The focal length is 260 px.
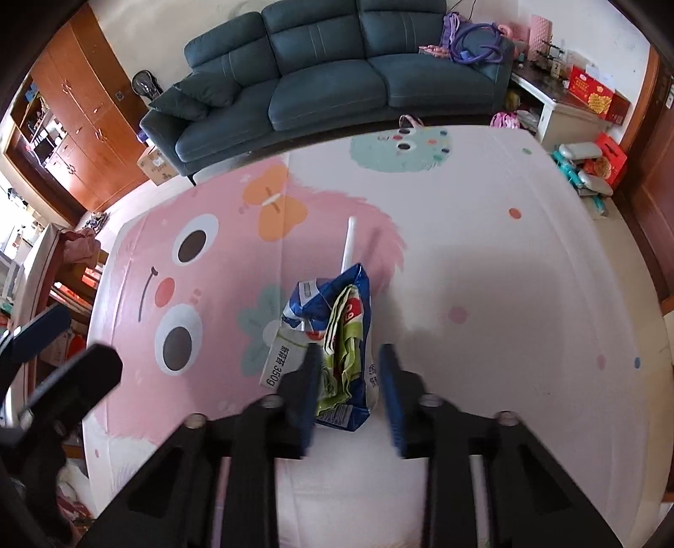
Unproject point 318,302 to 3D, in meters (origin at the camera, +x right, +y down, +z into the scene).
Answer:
(-0.020, 0.010, 0.181)

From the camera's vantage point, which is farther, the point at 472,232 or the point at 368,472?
the point at 472,232

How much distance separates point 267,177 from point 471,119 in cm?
151.3

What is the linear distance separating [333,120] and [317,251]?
1259 mm

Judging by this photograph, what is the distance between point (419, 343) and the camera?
0.647ft

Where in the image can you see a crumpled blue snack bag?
[365,299]

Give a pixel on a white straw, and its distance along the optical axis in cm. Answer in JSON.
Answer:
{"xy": [349, 240], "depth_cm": 25.1}

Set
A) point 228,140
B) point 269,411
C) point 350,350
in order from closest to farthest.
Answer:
point 269,411
point 350,350
point 228,140

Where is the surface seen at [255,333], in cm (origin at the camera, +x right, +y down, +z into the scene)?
(-8.6, 4.3, 22.8)

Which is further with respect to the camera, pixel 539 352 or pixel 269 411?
pixel 539 352

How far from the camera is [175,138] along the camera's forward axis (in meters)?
1.208

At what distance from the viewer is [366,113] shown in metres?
1.155

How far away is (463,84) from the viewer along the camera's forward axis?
39.74 inches

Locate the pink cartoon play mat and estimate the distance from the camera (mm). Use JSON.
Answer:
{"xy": [219, 278], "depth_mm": 262}

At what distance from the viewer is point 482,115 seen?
3.856 ft

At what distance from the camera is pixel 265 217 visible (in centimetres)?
28.9

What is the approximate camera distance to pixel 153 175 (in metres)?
1.774

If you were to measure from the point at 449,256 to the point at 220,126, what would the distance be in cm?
153.9

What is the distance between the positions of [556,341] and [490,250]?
10.9 cm

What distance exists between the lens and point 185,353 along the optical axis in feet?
0.753
